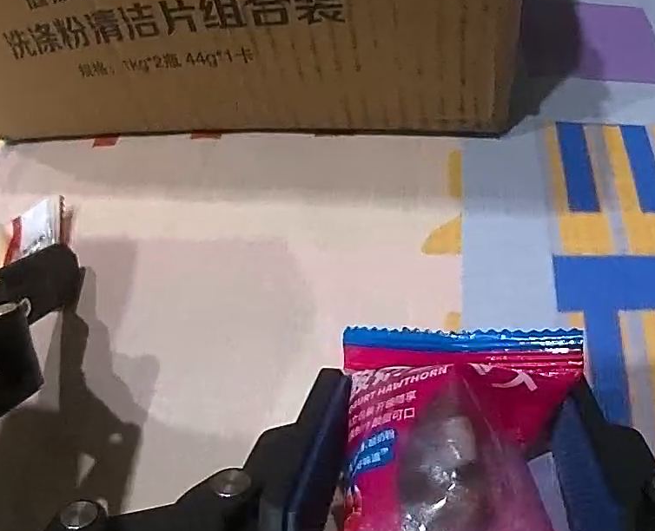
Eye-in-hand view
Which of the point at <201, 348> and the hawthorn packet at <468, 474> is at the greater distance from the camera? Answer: The point at <201, 348>.
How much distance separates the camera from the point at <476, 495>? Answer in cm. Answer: 8.6 cm.
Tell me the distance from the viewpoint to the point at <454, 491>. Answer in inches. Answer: 3.4 in.
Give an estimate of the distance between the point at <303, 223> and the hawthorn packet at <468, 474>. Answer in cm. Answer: 9.5 cm.
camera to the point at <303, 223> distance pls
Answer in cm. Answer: 16.3 cm.
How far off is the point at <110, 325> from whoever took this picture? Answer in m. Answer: 0.157 m.
